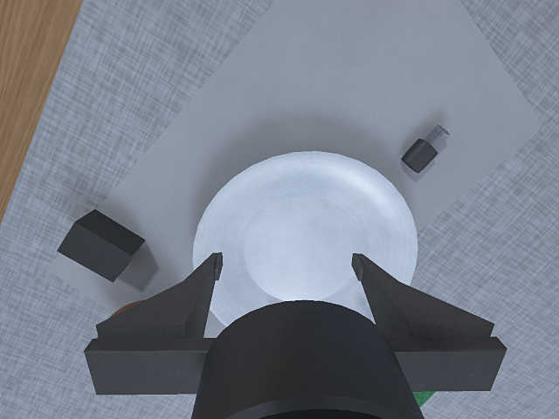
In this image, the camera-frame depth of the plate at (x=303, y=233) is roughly 25.3 cm.
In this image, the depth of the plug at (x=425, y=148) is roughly 22.5 cm.
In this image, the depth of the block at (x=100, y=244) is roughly 22.3 cm.
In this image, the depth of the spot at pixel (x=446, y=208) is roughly 25.5 cm.
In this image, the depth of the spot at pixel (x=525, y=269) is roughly 27.9 cm.
